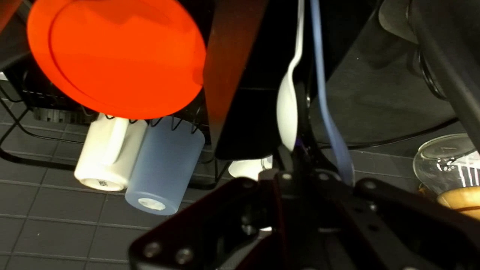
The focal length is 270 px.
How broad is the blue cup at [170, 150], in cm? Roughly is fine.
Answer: It measures about 8 cm.
